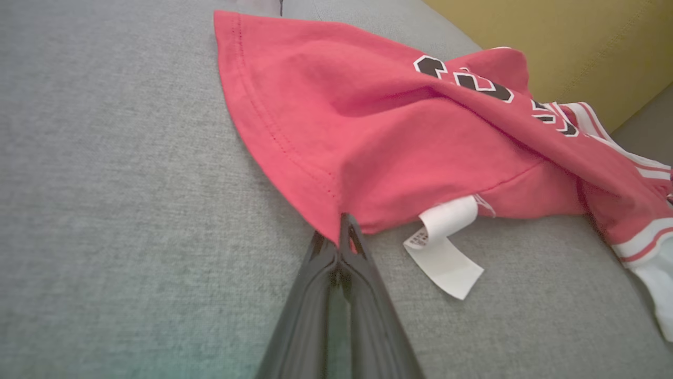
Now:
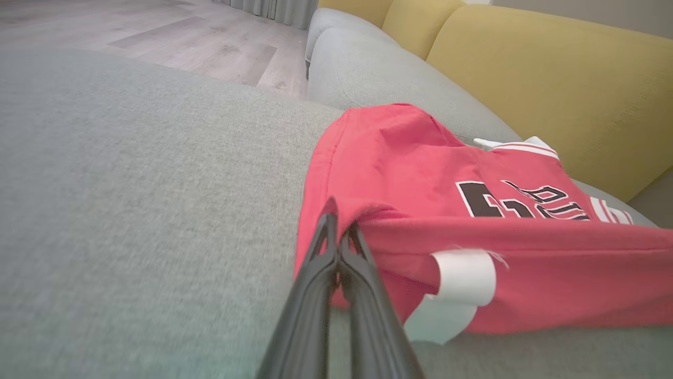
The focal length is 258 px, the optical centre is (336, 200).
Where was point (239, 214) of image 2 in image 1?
[190, 97]
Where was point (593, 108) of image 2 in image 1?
[580, 37]
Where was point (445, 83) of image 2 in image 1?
[430, 13]
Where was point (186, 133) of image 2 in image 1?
[128, 24]
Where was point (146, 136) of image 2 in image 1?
[82, 25]
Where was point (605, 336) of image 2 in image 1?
[575, 226]
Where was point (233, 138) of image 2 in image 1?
[184, 31]
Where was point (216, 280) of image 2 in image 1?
[164, 154]
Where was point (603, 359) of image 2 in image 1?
[571, 244]
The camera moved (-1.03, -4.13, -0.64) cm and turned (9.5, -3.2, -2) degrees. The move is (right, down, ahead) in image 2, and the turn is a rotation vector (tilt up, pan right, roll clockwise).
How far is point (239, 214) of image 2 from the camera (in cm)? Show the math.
Match in image 1: (190, 97)
Lens distortion: small
With the camera's turn undone = (190, 97) rotated by (-9.5, 3.2, 2) degrees = (218, 142)
Disparity in y = 142 − 214 = -72 px
Pixels from centre = 142 − 200 = -58 px
Depth = (focal length × move down − pixels from centre × move ahead) / disparity = (258 × (-4.13) − (-58) × (-0.64)) / (-72) = (-1065.54 − 37.12) / (-72) = -1102.66 / (-72) = 15.3 cm
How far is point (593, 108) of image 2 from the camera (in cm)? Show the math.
Match in image 1: (580, 37)
Lens distortion: too large to triangulate
Depth ≈ 59.1 cm
